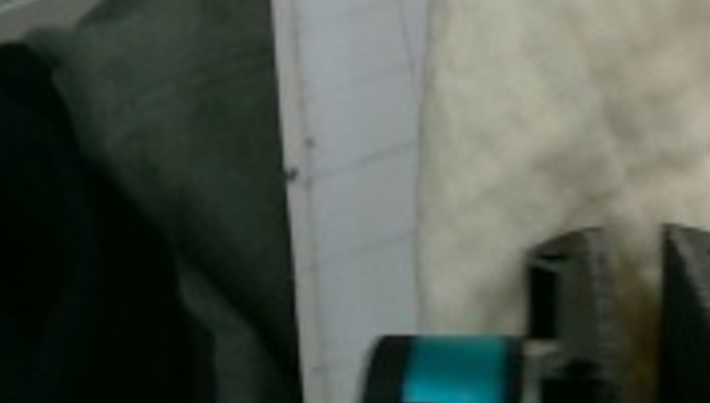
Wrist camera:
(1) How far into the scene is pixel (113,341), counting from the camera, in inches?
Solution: 9.9 in
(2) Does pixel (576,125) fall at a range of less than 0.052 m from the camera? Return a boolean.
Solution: False
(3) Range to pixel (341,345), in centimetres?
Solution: 14.6 cm
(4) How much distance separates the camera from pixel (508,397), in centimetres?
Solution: 7.6 cm
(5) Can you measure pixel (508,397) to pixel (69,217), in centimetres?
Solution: 21.5 cm
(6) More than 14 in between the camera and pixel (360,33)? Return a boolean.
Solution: False
